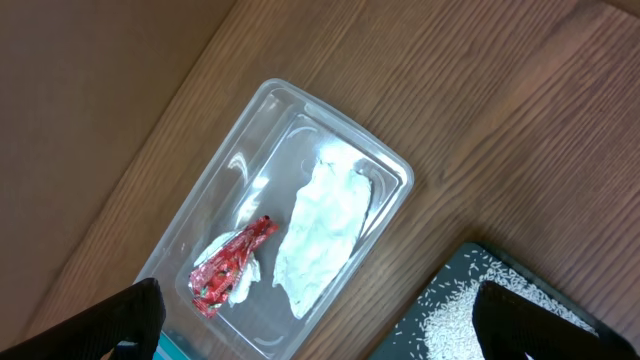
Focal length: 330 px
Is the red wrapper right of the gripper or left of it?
left

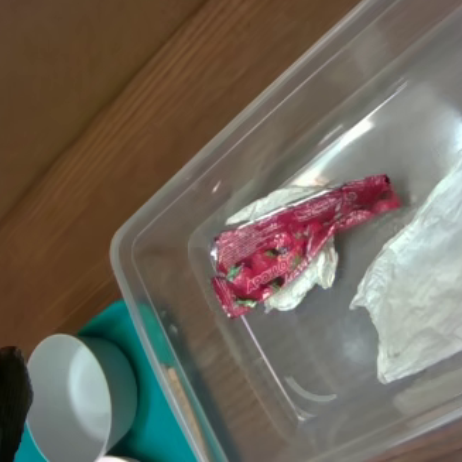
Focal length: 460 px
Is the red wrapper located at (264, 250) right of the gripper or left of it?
right

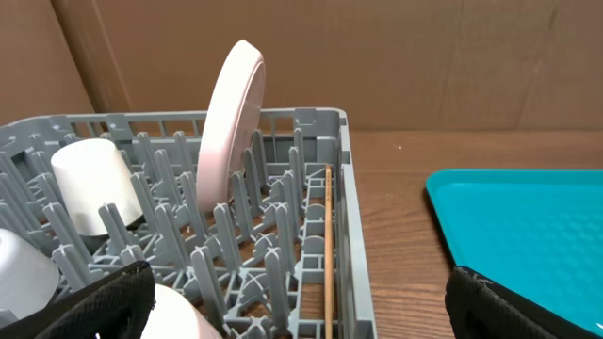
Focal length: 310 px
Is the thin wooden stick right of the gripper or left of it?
right

